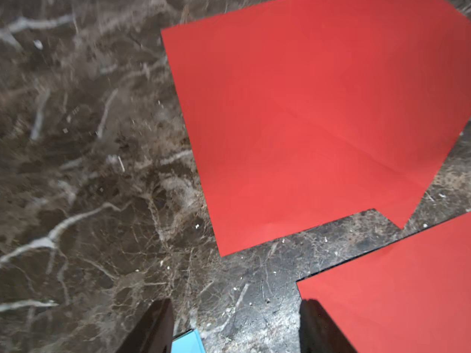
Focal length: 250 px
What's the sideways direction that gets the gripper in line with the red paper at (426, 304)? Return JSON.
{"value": "right"}
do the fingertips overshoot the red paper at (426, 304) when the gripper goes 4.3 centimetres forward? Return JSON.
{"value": false}
